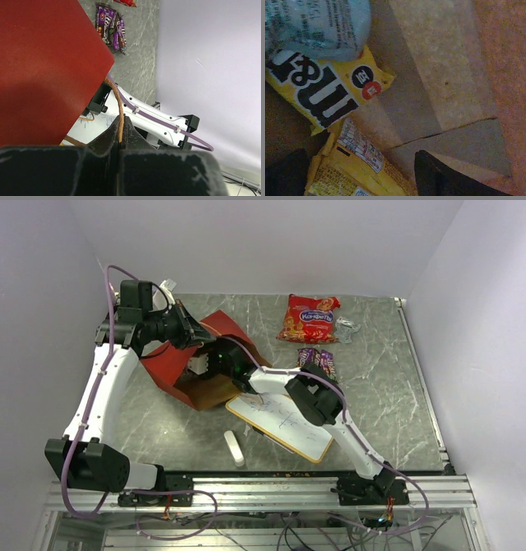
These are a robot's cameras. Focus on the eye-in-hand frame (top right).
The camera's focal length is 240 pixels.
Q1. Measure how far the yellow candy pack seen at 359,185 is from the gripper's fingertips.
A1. Around 26 millimetres

